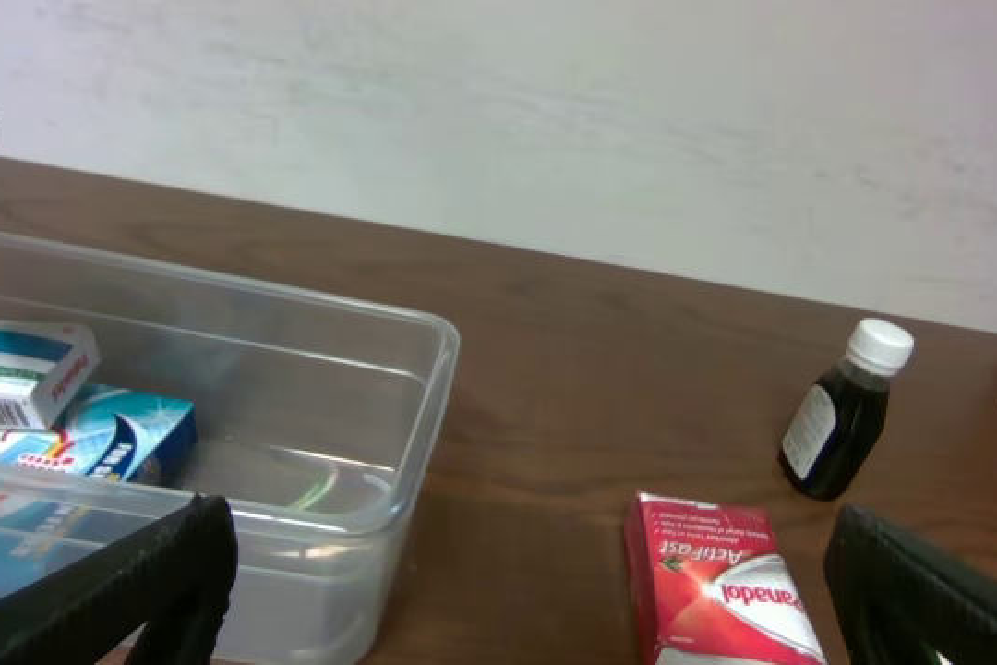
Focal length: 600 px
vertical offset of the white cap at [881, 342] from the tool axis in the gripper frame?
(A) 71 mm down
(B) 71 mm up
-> (A)
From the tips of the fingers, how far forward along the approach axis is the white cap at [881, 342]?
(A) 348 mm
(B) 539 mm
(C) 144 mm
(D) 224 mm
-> (D)
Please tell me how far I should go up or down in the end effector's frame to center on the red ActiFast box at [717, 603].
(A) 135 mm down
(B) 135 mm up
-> (A)
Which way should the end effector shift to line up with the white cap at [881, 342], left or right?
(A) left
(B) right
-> (B)
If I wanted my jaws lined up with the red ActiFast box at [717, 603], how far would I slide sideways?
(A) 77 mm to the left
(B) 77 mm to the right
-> (B)
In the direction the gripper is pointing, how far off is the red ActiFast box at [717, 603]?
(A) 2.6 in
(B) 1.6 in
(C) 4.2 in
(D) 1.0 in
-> (C)
